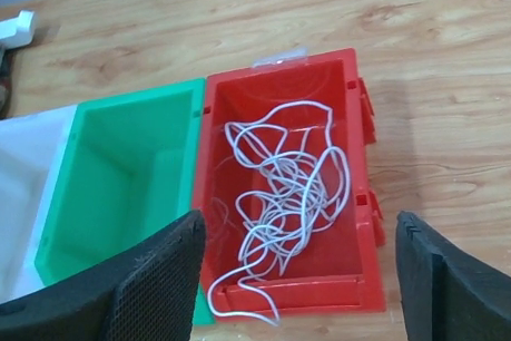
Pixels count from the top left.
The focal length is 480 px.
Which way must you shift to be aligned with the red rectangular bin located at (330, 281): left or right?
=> right
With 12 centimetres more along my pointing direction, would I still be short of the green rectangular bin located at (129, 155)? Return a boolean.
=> true
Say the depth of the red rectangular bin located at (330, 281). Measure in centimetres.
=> 30.9 centimetres
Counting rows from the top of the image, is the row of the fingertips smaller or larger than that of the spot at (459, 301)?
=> smaller
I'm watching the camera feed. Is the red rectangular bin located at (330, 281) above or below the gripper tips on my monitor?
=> below
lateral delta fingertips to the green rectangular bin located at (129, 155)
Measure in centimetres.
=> left 17.3 centimetres
